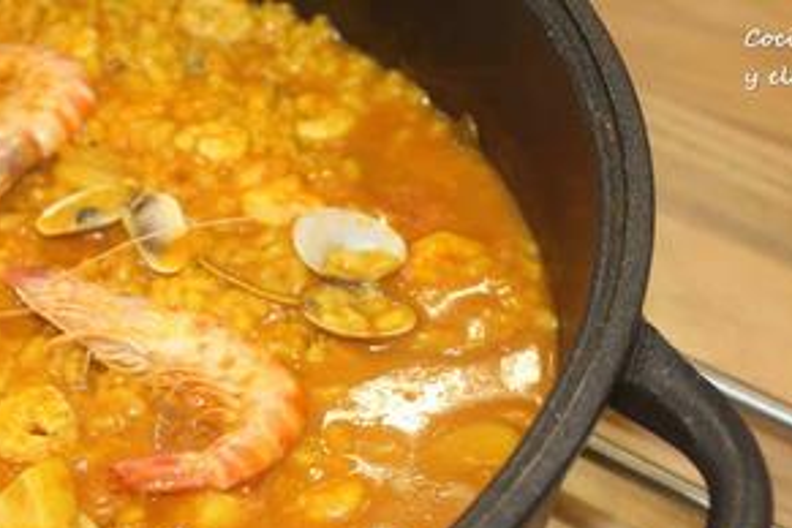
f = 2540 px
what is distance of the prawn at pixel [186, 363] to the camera 67.6 cm
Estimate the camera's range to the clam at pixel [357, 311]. 70.0 cm
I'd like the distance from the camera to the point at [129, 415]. 67.8 cm
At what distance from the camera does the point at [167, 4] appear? 78.9 cm
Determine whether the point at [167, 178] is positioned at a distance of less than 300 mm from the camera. no
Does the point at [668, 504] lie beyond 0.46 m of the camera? yes
